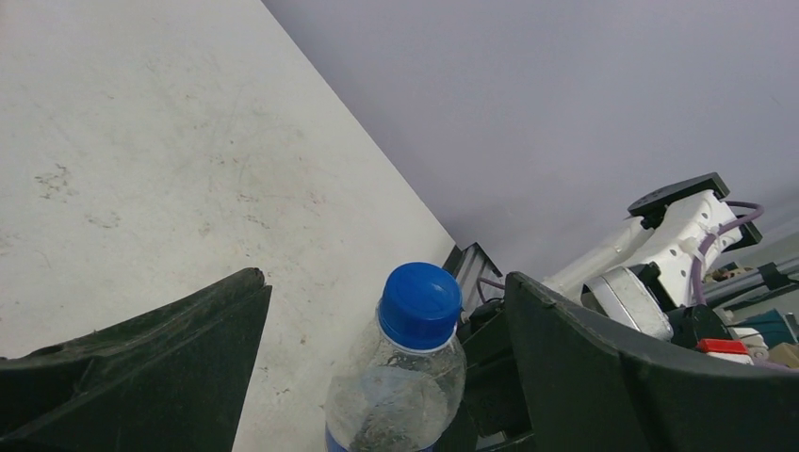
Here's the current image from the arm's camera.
Q1. Would pulling the red cap at <720, 346> to the left bring it closer to the centre of the photo?
A1. Yes

Q2. If we want the bottle at <395, 391> and the red cap at <720, 346> less likely to touch, which way should the bottle at <395, 391> be nudged sideways in the picture, left or right?
A2. Left

